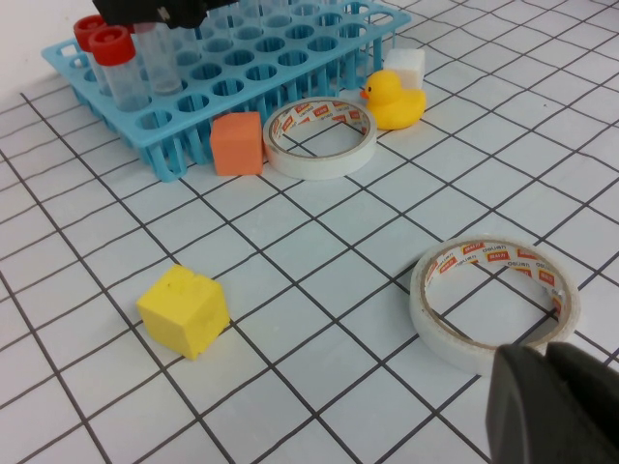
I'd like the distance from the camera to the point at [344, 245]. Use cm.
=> 39.8 cm
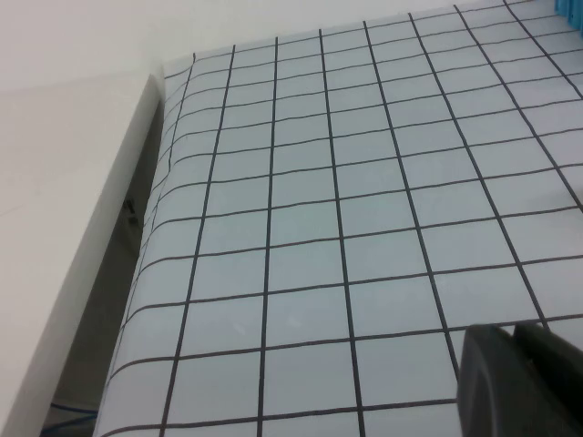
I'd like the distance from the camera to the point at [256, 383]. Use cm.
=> 27.4 cm
